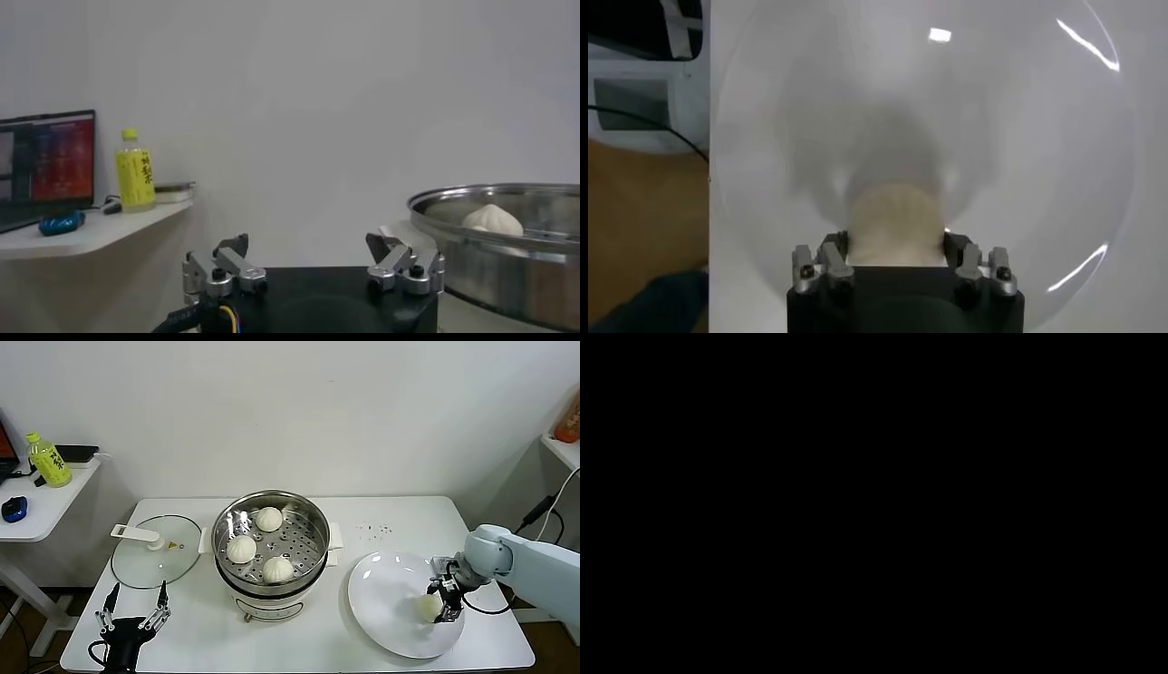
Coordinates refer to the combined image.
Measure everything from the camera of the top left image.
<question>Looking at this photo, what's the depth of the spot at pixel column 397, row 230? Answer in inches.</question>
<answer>about 14.2in</answer>
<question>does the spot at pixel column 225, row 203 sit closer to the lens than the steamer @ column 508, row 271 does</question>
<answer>no</answer>
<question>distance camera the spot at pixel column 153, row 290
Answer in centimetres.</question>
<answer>about 76.8cm</answer>
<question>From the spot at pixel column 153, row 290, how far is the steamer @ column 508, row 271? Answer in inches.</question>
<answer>about 31.0in</answer>
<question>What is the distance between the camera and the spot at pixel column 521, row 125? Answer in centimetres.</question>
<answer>about 64.1cm</answer>
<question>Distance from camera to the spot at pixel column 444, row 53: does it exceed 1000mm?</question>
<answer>no</answer>
